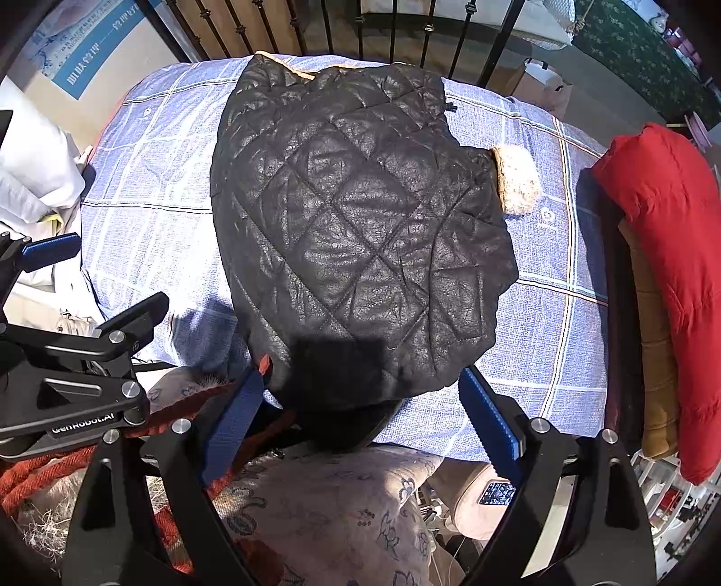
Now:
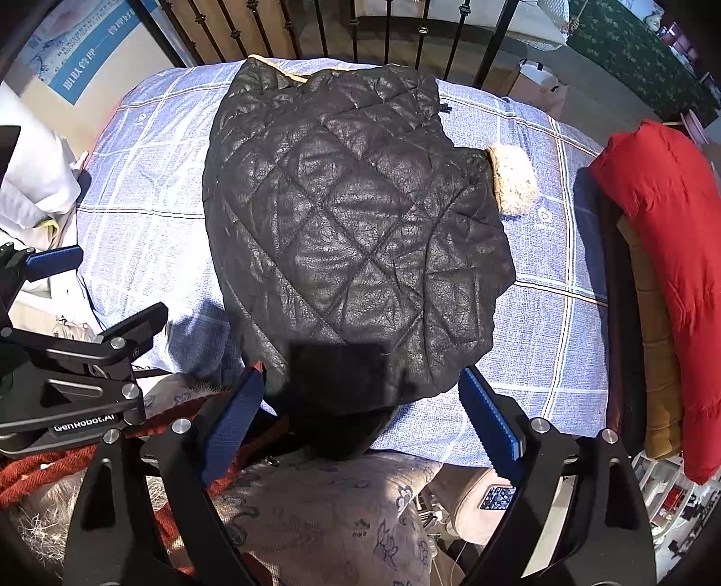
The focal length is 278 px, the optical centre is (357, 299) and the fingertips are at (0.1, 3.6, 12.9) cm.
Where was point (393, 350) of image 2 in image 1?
[399, 344]
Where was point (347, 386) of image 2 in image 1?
[352, 380]
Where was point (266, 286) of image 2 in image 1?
[275, 282]
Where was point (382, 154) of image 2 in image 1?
[390, 154]
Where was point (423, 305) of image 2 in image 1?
[429, 302]
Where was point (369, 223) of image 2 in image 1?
[377, 221]
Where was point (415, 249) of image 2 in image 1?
[421, 246]
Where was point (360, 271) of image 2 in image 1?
[368, 268]
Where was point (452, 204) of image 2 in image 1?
[457, 204]
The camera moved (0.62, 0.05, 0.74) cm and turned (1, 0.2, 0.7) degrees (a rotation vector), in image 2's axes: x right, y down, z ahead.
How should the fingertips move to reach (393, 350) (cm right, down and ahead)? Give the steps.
Same point in image 1: (399, 344)
Lens distortion: small
With the camera's turn undone = (399, 344) rotated by (-1, -0.2, -0.7) degrees = (399, 348)
Disparity in x = 399 - 393 = 6 px, too small to triangulate
Depth by eye ~ 26.0 cm
Right of the camera = (x - centre x) * depth / focal length = (393 - 357) * 26.0 / 278 = 3.4 cm
Down from the camera = (y - centre y) * depth / focal length = (350 - 299) * 26.0 / 278 = 4.8 cm
Offset = (right, down, depth) - fingertips = (3.4, 4.8, 26.0) - (0.1, 3.6, 12.9) = (3.3, 1.2, 13.1) cm
Between the fingers? no
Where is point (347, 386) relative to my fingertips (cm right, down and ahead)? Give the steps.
Same point in image 1: (352, 380)
Lens distortion: small
With the camera's turn undone = (352, 380) rotated by (-1, -0.2, -0.7) degrees = (352, 385)
Disparity in x = 352 - 347 = 5 px, too small to triangulate
Depth by eye ~ 26.7 cm
Right of the camera ~ -1.0 cm
Down from the camera ~ 8.7 cm
Offset = (right, down, depth) - fingertips = (-1.0, 8.7, 26.7) - (0.1, 3.6, 12.9) = (-1.1, 5.1, 13.8) cm
Between the fingers? no
